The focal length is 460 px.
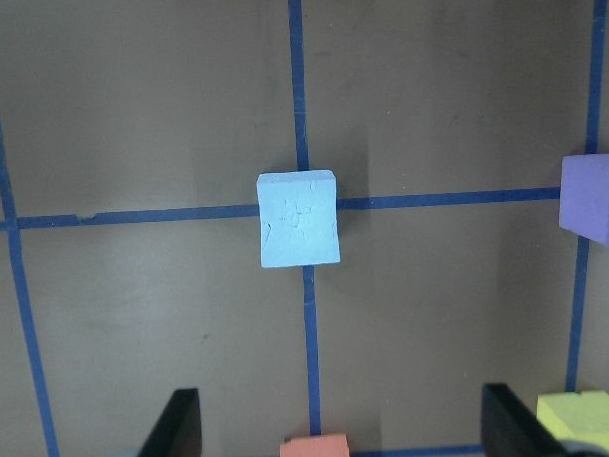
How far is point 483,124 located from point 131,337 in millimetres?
348

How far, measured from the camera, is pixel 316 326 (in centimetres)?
40.6

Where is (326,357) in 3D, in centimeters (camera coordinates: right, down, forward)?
(2.0, 11.6, 41.3)

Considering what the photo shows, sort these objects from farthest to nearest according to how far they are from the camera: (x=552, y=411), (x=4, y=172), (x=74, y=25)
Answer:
(x=552, y=411)
(x=4, y=172)
(x=74, y=25)

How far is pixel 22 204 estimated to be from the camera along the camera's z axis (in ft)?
1.241

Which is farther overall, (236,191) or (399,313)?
(399,313)

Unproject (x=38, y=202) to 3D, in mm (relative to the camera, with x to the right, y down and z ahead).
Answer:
(-219, -21, 378)

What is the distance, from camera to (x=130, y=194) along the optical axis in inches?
14.89

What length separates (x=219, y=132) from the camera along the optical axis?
36.9cm

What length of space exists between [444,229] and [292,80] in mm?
176

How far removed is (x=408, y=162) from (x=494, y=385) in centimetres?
25.8

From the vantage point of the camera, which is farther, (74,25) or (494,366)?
(494,366)

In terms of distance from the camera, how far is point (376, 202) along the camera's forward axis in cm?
38.3

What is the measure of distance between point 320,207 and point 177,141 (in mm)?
134

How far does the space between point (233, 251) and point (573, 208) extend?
27.8cm

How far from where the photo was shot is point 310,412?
1.392 ft

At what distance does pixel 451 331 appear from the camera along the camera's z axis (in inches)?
16.11

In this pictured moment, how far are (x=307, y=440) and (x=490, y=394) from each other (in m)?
0.324

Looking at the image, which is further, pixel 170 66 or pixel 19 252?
pixel 19 252

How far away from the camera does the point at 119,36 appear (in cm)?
35.2

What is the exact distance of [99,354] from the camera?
0.408 metres

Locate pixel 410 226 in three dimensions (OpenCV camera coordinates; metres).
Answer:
(0.090, -0.002, 0.388)

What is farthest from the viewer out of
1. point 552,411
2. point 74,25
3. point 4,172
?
point 552,411
